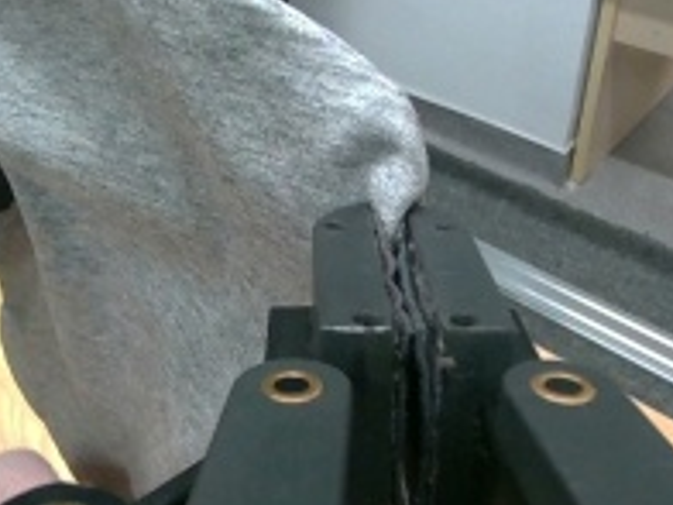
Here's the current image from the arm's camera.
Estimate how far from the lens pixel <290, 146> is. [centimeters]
Close to 13.5 cm.

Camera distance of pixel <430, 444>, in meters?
Around 0.082 m.

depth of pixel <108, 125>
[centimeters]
Close to 16.9 cm.

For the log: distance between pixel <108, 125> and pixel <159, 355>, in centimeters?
It's about 5.9 cm.

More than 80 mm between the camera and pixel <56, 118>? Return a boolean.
True

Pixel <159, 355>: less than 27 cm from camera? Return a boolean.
True

